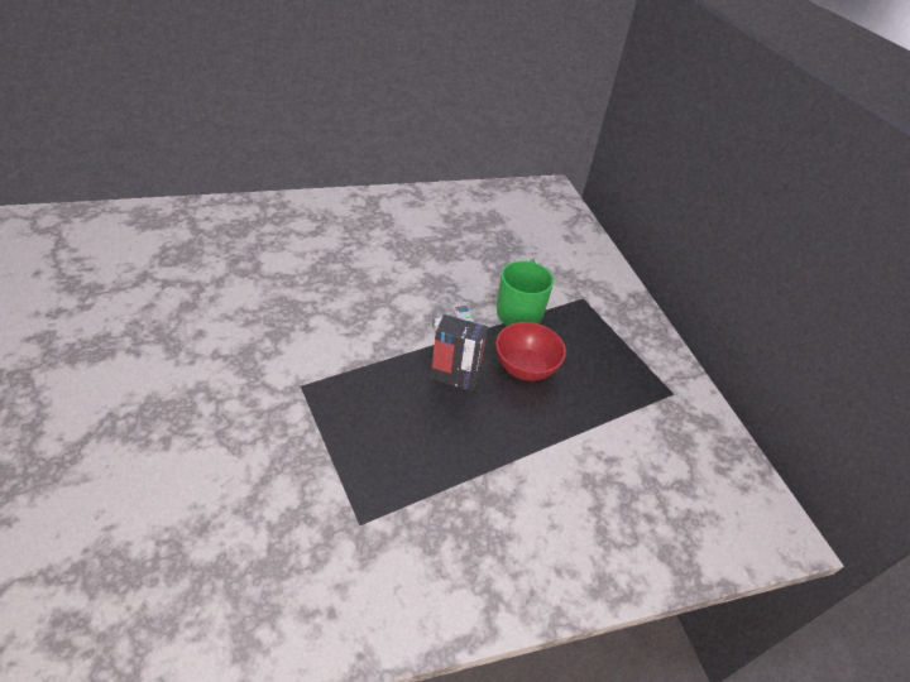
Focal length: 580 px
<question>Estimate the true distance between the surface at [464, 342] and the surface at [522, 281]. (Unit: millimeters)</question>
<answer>About 262 mm.</answer>
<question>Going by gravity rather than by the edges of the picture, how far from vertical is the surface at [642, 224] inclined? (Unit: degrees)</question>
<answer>About 0°.</answer>
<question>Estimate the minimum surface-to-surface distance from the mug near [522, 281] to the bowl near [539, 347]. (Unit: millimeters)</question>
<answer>About 26 mm.</answer>
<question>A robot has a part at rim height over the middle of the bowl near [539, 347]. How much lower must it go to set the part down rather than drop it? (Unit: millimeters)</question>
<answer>About 42 mm.</answer>
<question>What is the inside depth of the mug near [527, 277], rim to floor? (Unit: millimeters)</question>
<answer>About 80 mm.</answer>
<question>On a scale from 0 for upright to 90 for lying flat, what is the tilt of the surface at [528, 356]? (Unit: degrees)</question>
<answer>About 89°.</answer>
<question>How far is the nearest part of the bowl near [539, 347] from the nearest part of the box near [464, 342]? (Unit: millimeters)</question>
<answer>About 26 mm.</answer>
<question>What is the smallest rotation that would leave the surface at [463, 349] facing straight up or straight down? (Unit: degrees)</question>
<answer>About 90°.</answer>
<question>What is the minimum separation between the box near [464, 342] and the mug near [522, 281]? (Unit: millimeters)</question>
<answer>About 127 mm.</answer>
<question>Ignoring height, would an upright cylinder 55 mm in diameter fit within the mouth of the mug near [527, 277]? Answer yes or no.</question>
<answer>Yes.</answer>
